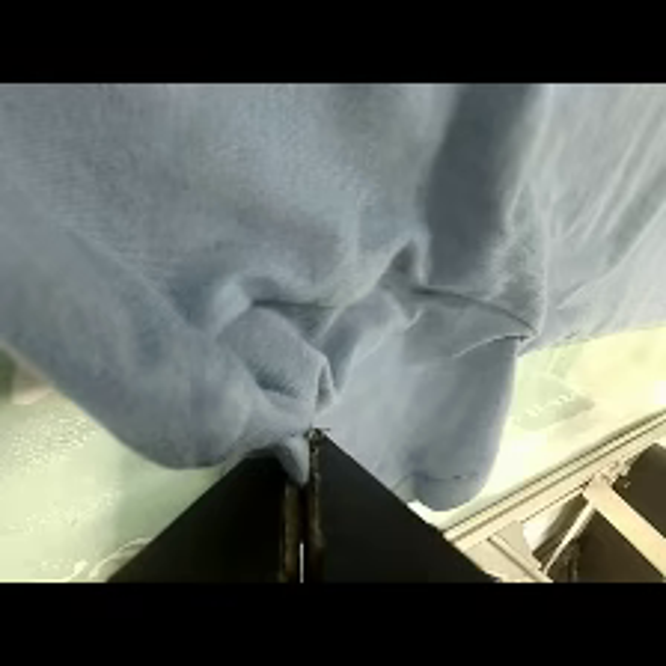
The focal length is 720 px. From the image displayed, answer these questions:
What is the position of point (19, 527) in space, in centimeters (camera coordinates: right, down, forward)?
(-6.5, 4.1, 15.9)

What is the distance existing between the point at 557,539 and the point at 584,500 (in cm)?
4.4

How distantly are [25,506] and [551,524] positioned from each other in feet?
1.56

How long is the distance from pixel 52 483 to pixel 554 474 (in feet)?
1.25

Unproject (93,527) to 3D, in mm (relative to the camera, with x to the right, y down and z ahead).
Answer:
(-54, 46, 177)

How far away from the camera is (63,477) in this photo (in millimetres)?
160

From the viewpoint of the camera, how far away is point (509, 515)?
16.47 inches

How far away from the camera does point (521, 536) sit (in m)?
0.41

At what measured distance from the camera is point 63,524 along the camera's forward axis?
169 millimetres

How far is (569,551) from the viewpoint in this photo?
1.943 feet

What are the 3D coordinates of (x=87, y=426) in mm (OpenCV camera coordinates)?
(-49, 18, 156)

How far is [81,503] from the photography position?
169 mm

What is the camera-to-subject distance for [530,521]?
49.9 cm

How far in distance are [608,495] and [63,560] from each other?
453 millimetres

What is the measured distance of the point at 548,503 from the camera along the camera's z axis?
0.47m

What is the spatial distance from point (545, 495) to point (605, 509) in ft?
0.31

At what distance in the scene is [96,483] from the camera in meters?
0.17

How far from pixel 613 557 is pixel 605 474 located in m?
0.07
